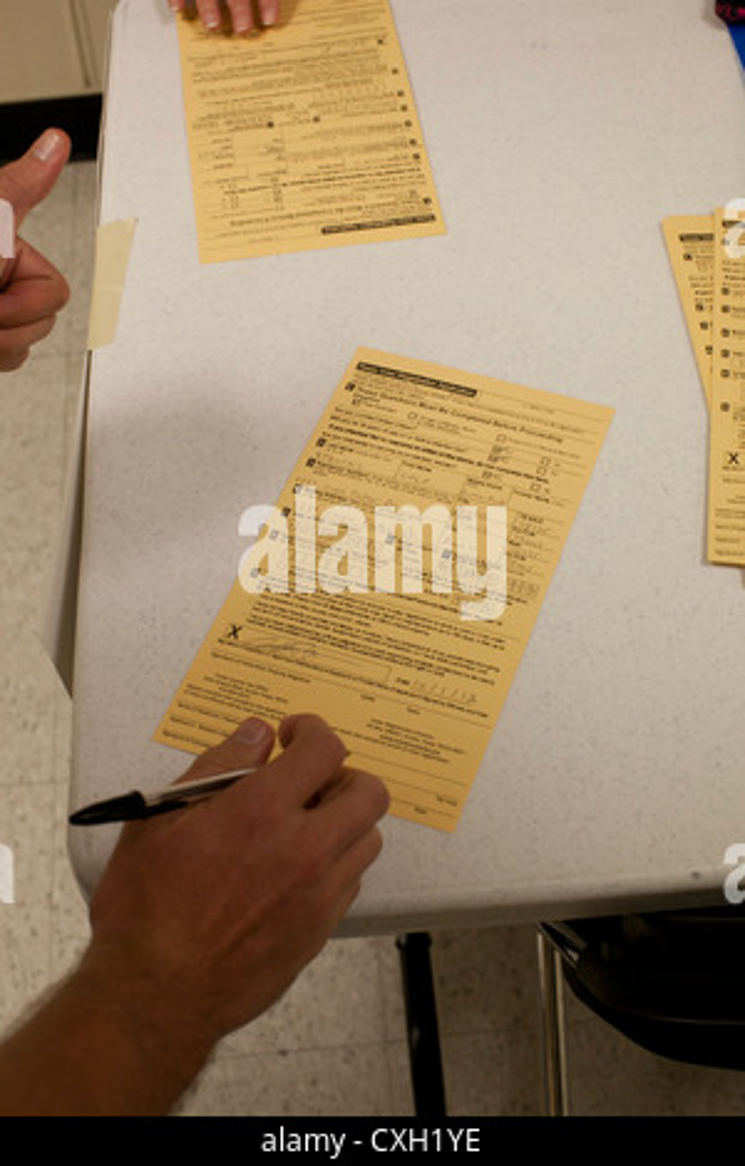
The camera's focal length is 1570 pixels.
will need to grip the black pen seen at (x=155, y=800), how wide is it ~9 mm.
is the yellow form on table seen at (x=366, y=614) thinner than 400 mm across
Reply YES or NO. YES.
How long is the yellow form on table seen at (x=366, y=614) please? ~273 mm.
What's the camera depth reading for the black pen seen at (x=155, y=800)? ~792 mm.
